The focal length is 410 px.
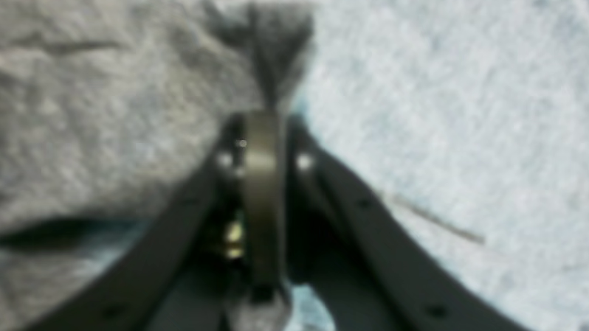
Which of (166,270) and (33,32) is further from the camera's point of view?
(33,32)

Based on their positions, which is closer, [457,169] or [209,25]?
[209,25]

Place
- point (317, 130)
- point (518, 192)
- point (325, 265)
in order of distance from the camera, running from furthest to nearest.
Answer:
point (518, 192) > point (317, 130) > point (325, 265)

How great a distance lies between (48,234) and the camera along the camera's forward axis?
0.330 feet

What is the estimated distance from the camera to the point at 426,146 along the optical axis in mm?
143

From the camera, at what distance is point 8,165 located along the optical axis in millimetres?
95

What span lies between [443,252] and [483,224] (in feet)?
0.071

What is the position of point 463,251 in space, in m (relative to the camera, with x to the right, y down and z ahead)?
(0.062, 0.032, 0.150)

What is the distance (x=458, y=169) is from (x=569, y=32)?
0.237ft

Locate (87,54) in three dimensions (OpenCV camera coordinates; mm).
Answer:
(-53, -28, 101)

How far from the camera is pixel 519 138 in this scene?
0.158 meters

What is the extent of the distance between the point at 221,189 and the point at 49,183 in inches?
1.77

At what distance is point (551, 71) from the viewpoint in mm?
161

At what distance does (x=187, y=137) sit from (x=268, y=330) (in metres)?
0.059

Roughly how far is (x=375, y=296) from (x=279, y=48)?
0.080m

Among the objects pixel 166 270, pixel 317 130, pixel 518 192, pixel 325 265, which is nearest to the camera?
pixel 166 270

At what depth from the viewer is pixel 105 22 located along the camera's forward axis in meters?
0.102

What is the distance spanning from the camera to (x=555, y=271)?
17.1cm

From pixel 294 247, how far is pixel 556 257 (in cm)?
12.9

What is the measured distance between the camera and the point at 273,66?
12.1cm

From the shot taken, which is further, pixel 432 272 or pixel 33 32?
pixel 33 32

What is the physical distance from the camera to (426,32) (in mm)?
140

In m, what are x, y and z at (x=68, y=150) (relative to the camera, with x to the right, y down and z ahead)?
(-0.057, -0.004, 0.100)
